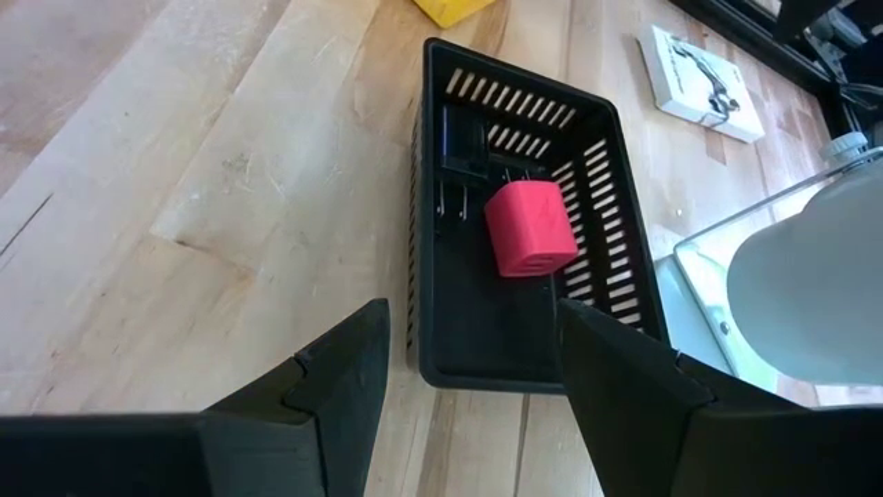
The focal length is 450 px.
1. Does the red cube appear on the left or right relative to the tool tip?
Right.
2. how far left right up down to get on the bin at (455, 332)
Use centimeters. Roughly is fine. Don't use digits.
Zero centimetres left, then five centimetres down.
3. How much more must the gripper move forward for its fingers to be level with the bin, in centimeters? Roughly is fine. Don't use digits.
Nine centimetres.
